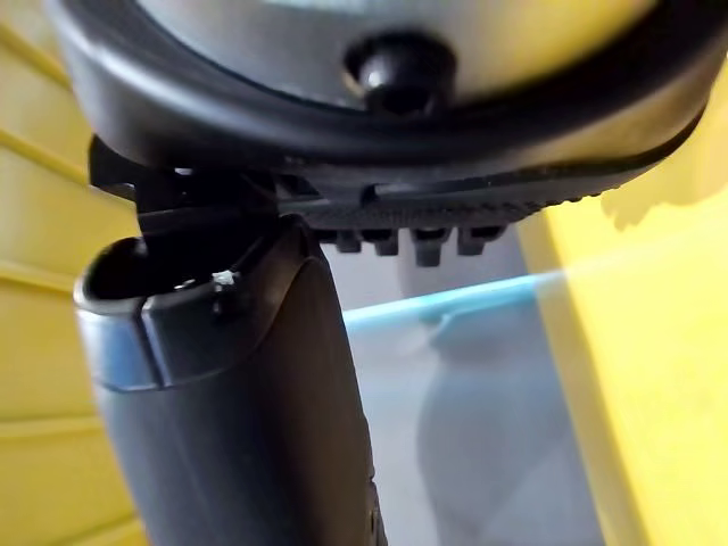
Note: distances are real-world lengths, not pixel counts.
Prompt: Calculate the distance from pixel (321, 261) to pixel (705, 150). A rough figure will do. Reply in plain English.
Response: Going straight from pixel (321, 261) to pixel (705, 150) covers 14 centimeters.

Prompt: Calculate the distance from pixel (188, 373) to pixel (515, 391). A rough figure will do. Reply in plain English.
Response: Going straight from pixel (188, 373) to pixel (515, 391) covers 16 centimeters.

Prompt: Calculate the distance from pixel (287, 126) to pixel (329, 297). A rough figure will do. Reply in plain English.
Response: Going straight from pixel (287, 126) to pixel (329, 297) covers 4 centimeters.

Prompt: Pixel (188, 373): less than 13 centimeters from camera? Return a boolean.
Response: True

